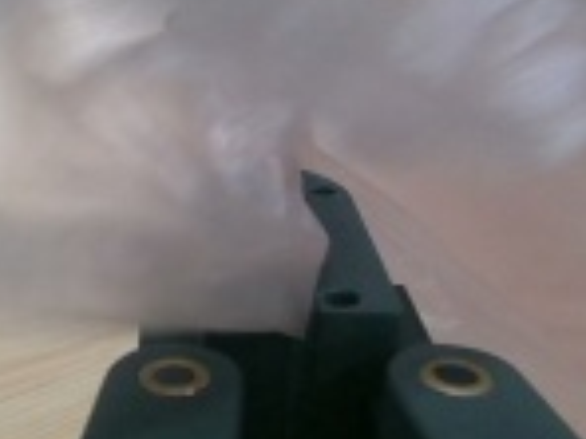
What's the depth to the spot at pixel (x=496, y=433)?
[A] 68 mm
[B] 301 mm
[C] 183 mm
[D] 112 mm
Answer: A
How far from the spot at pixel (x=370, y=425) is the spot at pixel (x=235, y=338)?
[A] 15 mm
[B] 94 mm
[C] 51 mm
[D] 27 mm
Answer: A
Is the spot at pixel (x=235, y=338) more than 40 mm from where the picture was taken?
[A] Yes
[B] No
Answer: A
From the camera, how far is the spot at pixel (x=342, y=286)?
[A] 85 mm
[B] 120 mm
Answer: A
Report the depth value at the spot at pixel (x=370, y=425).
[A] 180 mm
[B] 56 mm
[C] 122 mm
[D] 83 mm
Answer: D
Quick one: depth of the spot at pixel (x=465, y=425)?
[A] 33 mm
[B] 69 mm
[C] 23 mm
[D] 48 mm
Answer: B
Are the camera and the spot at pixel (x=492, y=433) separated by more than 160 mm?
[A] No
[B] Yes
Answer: A
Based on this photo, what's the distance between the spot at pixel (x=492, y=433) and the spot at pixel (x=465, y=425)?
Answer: 2 mm.
